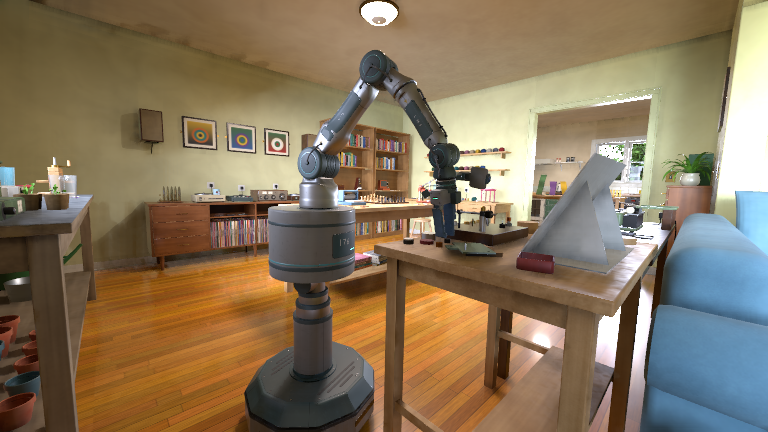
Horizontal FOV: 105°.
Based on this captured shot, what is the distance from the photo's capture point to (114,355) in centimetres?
165.4

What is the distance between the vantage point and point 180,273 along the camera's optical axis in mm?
3155

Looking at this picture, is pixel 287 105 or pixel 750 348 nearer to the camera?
pixel 750 348

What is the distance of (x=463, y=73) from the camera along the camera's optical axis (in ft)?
13.92

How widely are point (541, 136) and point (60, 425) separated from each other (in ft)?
29.75

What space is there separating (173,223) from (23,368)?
2447mm

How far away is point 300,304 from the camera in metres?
1.18

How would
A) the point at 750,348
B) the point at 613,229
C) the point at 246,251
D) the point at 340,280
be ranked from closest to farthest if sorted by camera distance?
the point at 750,348 → the point at 613,229 → the point at 340,280 → the point at 246,251

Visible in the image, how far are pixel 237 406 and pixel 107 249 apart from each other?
3122 mm

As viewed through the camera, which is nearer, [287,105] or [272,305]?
[272,305]

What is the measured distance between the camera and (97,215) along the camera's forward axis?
3160mm

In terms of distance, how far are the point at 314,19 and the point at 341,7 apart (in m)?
0.37

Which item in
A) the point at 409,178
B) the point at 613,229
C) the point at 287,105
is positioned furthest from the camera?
the point at 409,178

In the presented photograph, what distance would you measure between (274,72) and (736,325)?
4952 mm

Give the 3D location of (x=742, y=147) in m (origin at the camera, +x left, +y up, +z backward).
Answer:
(-2.588, 0.495, -2.122)

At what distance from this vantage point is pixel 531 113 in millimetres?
4350

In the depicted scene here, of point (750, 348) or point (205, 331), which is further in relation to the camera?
point (205, 331)

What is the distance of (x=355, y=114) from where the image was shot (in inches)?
40.89

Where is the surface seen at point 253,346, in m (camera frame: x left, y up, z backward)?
(0.788, -0.788, -1.775)

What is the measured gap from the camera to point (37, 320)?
2.680 ft

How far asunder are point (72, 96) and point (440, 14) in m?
3.75

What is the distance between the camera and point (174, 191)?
344.1 centimetres

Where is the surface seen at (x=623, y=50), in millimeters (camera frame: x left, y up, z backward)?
(-2808, 1941, -3447)
